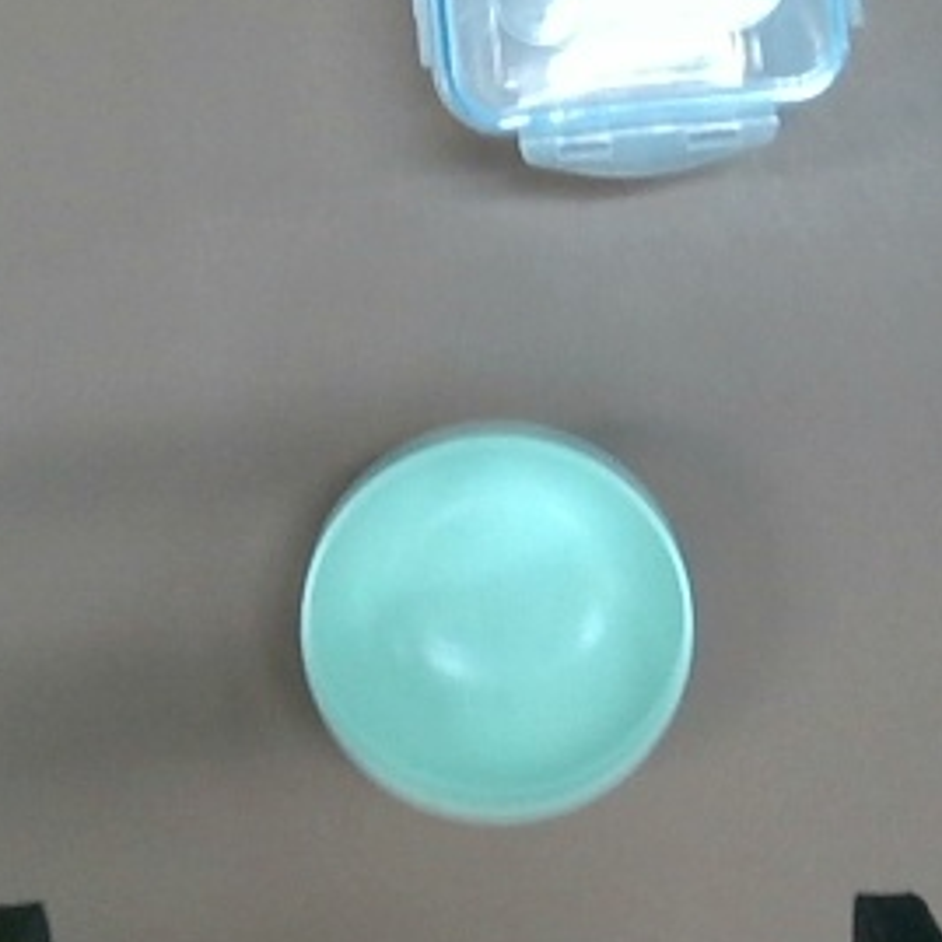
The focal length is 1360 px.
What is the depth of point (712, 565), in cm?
50.9
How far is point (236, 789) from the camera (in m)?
0.515
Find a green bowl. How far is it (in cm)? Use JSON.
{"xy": [502, 590], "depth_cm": 50.0}
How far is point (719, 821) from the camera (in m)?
0.519
